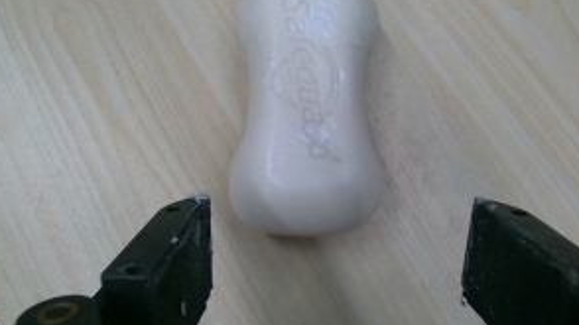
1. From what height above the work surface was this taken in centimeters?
About 16.1 cm.
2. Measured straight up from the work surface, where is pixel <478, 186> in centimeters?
About 0.0 cm.
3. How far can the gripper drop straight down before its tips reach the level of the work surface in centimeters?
About 4.9 cm.
